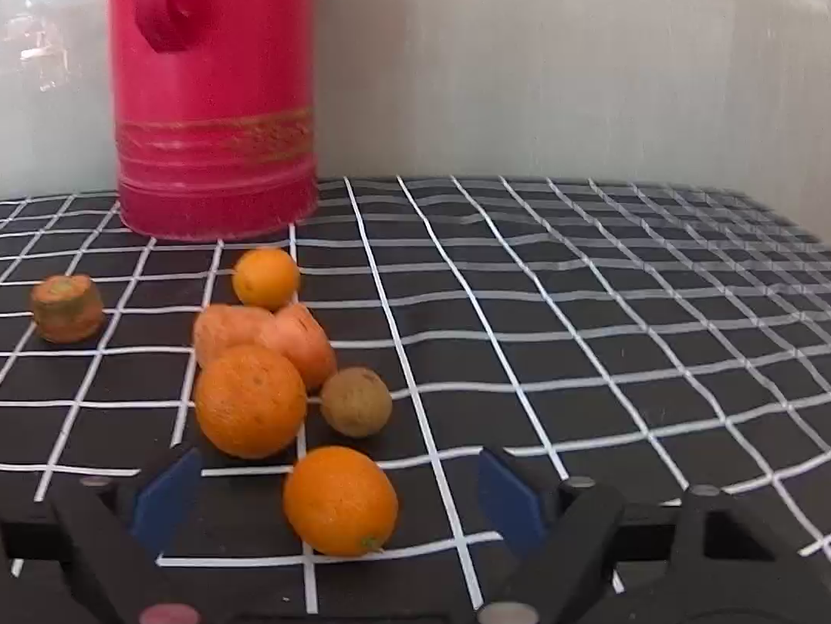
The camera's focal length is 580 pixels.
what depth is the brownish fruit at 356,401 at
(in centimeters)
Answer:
Estimated at 19.1 cm.
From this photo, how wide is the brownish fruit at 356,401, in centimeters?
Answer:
2.5 cm wide.
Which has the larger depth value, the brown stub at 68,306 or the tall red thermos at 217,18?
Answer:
The tall red thermos lies farther out.
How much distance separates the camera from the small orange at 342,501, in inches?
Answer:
Depth: 5.7 in.
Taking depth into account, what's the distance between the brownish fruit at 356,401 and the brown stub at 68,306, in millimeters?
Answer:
They're about 144 mm apart.
